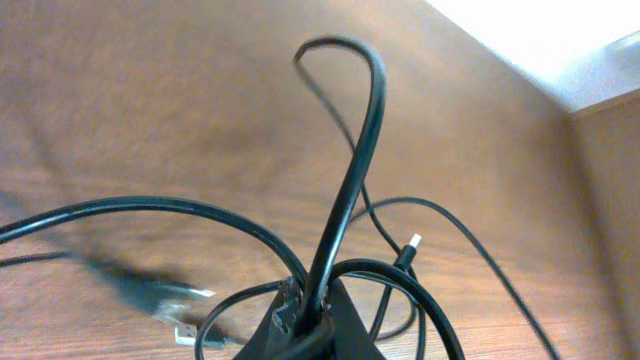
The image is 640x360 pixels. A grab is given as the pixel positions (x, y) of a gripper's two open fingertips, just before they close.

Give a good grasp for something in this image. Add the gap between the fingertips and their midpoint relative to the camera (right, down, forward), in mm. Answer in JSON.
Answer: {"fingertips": [[216, 285], [238, 325]], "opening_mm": 31, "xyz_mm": [-63, 84, 220]}

